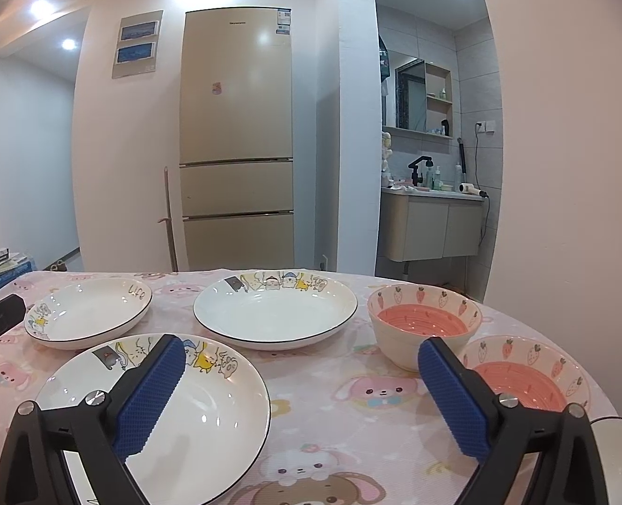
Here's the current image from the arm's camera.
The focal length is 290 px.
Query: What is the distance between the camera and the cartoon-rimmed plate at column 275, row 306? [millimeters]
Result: Around 399 millimeters.
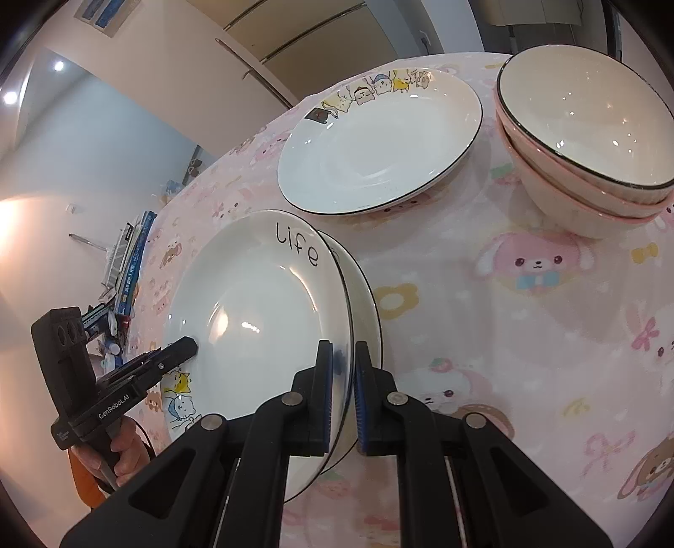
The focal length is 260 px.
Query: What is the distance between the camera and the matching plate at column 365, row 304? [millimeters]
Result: Around 131 millimeters.
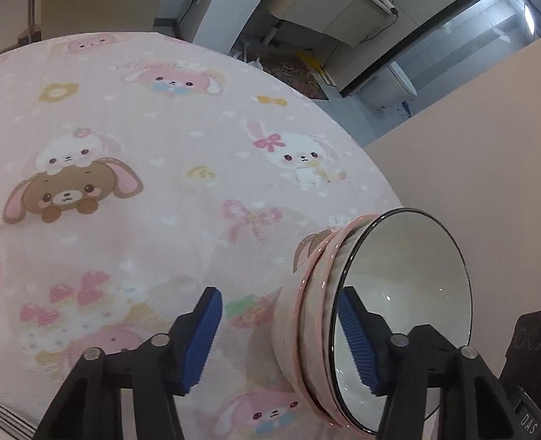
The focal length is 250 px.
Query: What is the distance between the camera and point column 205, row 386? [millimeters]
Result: Around 125 millimeters.
